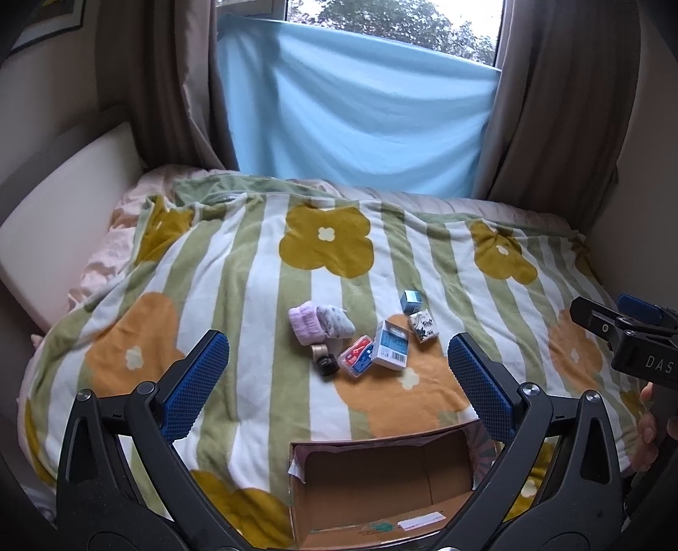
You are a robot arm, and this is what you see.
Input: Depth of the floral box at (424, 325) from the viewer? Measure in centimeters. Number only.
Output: 52.4
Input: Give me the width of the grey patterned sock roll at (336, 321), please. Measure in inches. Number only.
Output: 2.1
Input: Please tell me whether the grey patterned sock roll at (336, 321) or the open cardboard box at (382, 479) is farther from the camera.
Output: grey patterned sock roll
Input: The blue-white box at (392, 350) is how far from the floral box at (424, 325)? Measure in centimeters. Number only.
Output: 9.9
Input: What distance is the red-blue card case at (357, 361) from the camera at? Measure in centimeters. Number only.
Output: 46.7
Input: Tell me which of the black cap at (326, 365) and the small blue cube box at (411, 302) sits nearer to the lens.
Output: black cap
